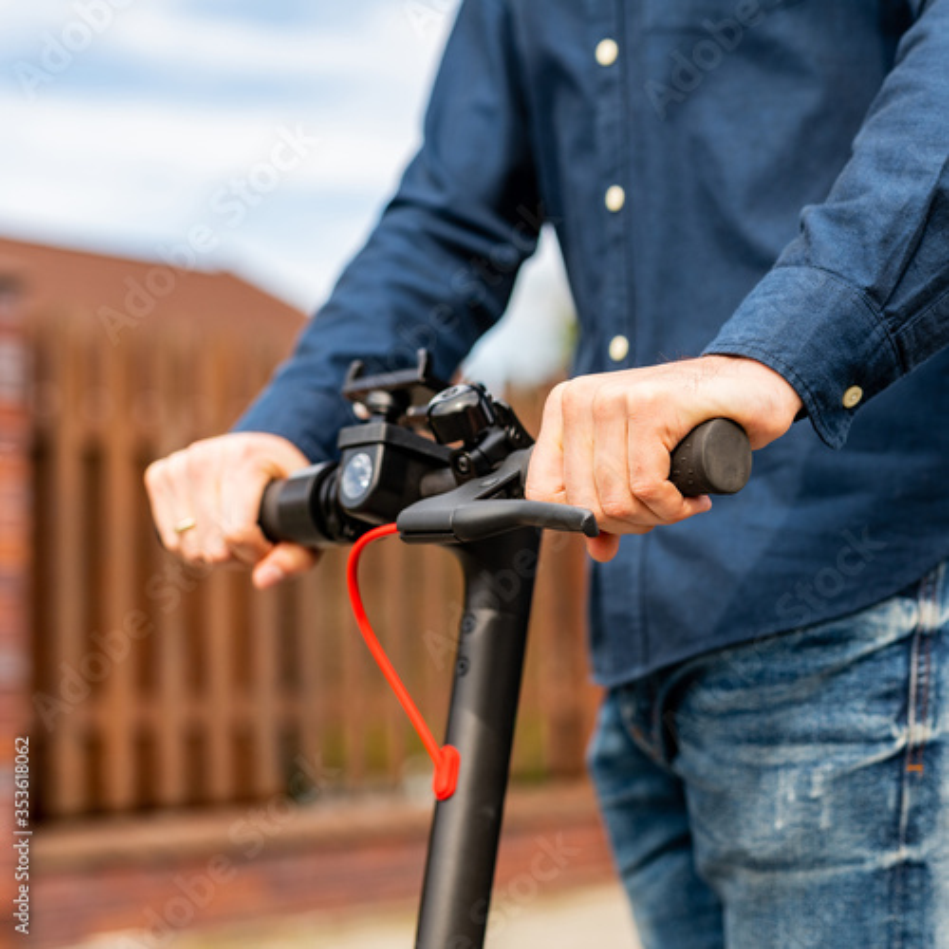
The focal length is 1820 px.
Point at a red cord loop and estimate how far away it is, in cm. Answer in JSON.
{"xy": [391, 676], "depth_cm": 129.7}
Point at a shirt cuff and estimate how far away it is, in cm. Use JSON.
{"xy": [815, 344], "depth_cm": 116.4}
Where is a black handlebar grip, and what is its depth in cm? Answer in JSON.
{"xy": [712, 460], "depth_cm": 109.9}
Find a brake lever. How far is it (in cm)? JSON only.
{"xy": [488, 509], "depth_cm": 114.6}
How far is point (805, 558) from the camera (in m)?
1.40
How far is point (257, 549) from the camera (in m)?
1.44
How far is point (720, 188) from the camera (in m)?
1.47
